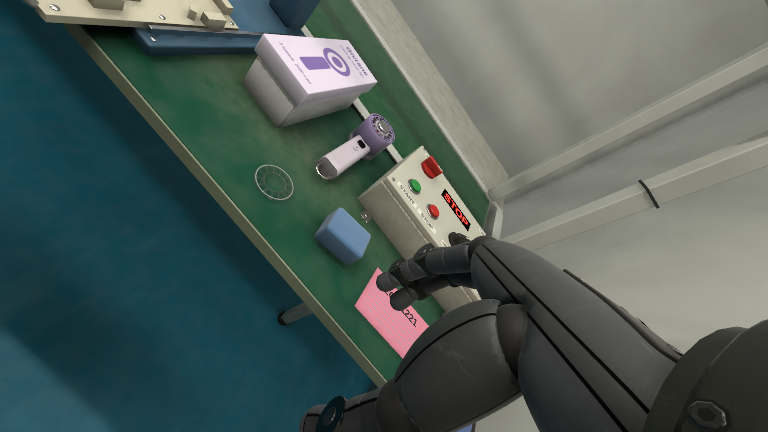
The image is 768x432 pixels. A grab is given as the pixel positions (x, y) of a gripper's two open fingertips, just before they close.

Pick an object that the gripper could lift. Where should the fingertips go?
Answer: [[335, 143], [358, 168]]

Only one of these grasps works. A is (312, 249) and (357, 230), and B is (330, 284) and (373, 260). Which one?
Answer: A

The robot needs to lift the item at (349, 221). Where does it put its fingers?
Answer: [[329, 211], [341, 269]]

